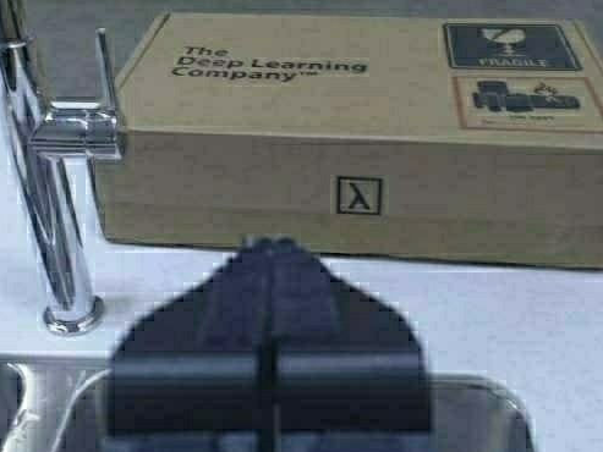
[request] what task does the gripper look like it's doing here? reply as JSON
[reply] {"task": "unclear, possibly approaching the cardboard box on the counter", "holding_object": "nothing visible"}
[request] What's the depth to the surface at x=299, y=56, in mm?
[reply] about 841 mm
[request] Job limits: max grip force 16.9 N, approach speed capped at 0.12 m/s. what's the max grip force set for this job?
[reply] The max grip force is 16.9 N.
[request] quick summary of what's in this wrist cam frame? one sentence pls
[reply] A dark gripper is held over a metal sink, with a chrome faucet on the left and a printed cardboard box on the white counter behind it.
